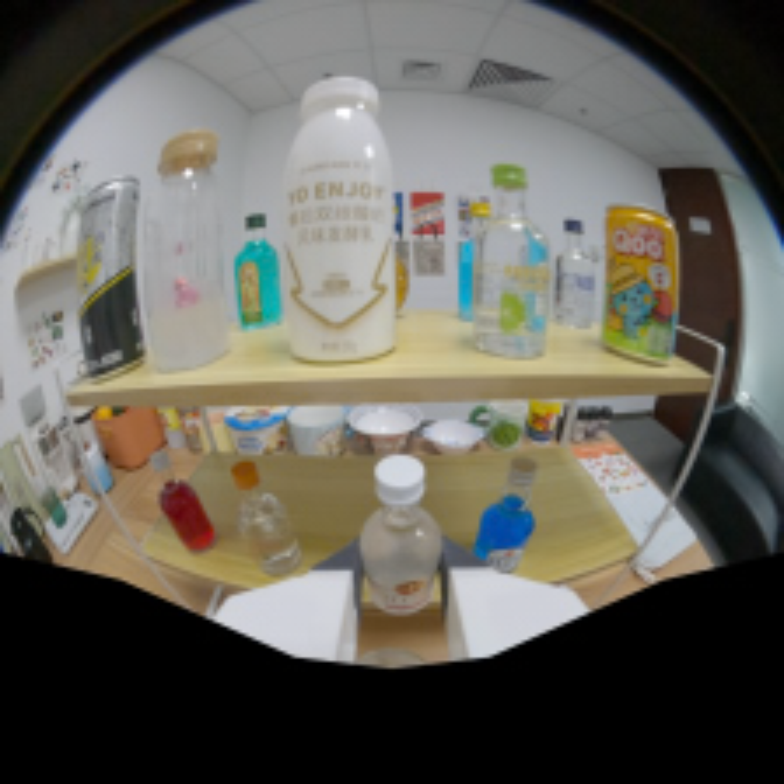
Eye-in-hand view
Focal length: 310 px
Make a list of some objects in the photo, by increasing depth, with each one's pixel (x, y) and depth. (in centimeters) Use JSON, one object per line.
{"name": "white yogurt bottle", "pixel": [337, 260], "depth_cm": 11.1}
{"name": "clear bottle with orange cap", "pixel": [183, 260], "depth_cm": 11.6}
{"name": "clear bottle with green cap", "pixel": [512, 260], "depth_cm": 11.7}
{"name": "blue liquid bottle", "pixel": [502, 533], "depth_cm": 17.9}
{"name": "clear bottle with orange cap", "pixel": [264, 523], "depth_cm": 18.1}
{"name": "red liquid bottle", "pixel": [180, 502], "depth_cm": 18.9}
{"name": "blue liquid bottle", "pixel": [477, 211], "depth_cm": 20.3}
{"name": "clear bottle with green cap", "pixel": [257, 267], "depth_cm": 21.4}
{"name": "white bowl", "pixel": [446, 435], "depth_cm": 63.7}
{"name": "white bowl", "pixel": [390, 428], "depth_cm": 63.7}

